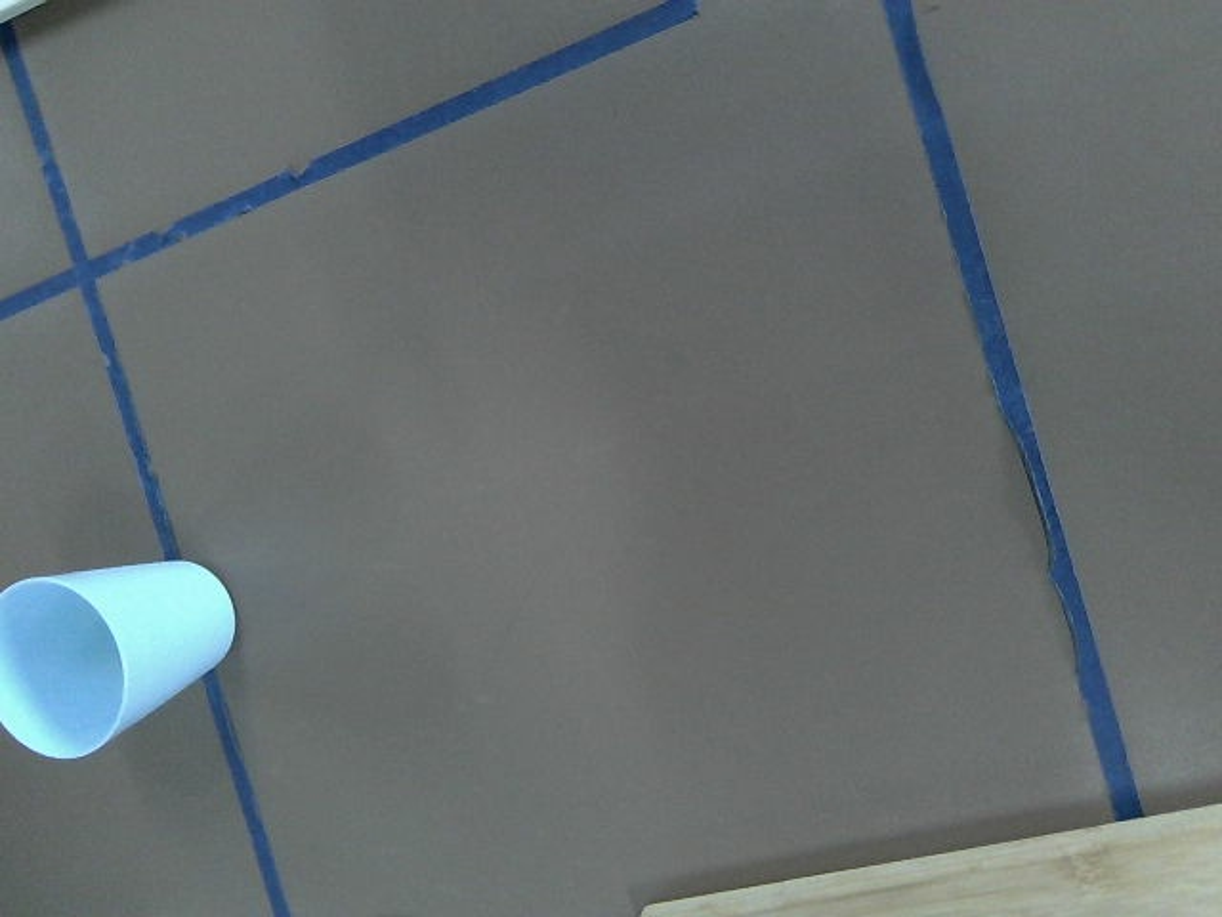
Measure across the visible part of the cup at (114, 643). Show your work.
Real size ≈ 6.9 cm
Edge pixels: (106, 570), (124, 728)
Apparent size = √((124 - 106)² + (728 - 570)²) = 159 px
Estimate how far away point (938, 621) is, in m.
0.353
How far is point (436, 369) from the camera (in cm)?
39.7
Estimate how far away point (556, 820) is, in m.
0.404
